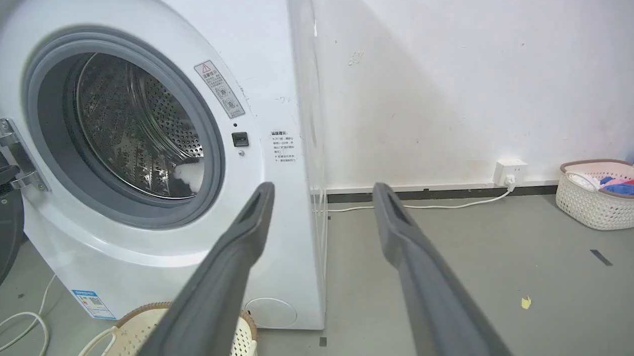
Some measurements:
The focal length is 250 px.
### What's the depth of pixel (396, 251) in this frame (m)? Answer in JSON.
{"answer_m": 0.086}

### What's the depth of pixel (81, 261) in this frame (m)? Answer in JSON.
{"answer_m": 0.501}

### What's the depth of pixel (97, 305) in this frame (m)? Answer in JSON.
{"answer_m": 0.576}

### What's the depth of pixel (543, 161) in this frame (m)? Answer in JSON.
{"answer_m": 0.881}

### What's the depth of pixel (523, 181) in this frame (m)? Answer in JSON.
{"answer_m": 0.907}

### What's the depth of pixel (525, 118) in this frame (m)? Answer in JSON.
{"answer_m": 0.814}

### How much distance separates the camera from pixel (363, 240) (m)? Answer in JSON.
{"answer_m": 0.825}

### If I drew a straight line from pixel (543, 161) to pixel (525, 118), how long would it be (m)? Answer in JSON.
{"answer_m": 0.203}

